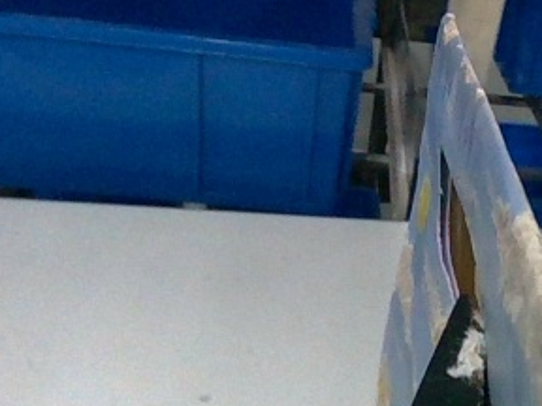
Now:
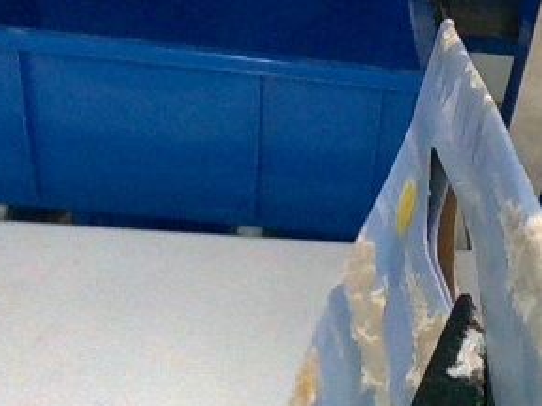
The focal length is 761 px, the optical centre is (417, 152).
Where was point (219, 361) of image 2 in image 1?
[151, 324]
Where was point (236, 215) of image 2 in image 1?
[180, 189]
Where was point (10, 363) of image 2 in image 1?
out of view
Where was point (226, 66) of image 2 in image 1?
[164, 45]
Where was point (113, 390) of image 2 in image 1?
[47, 350]
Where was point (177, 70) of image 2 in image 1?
[117, 49]
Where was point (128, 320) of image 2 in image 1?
[65, 286]
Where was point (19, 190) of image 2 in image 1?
out of view
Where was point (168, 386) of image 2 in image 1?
[100, 346]
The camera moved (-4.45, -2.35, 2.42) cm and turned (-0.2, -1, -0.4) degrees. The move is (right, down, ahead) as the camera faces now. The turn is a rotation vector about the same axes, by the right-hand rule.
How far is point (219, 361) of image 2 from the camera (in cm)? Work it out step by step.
In image 1: (151, 324)
Lens distortion: small
Corrected for the turn = (151, 324) rotated by (0.2, 1, 0.4) degrees = (165, 318)
Parallax in x = 165 - 219 = -54 px
Pixels from centre = 165 - 417 = -252 px
Depth = (focal length * move right - pixels from centre * move ahead) / parallax = (761 * (-4.45) - (-252) * 2.42) / (-54) = (-3386.45 - (-609.84)) / (-54) = -2776.61 / (-54) = 51.4 cm
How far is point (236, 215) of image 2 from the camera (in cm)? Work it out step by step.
In image 1: (180, 189)
Lens distortion: small
Corrected for the turn = (180, 189) rotated by (0.2, 1, 0.4) degrees = (194, 185)
Parallax in x = 194 - 236 = -42 px
Pixels from centre = 194 - 417 = -223 px
Depth = (focal length * move right - pixels from centre * move ahead) / parallax = (761 * (-4.45) - (-223) * 2.42) / (-42) = (-3386.45 - (-539.66)) / (-42) = -2846.79 / (-42) = 67.8 cm
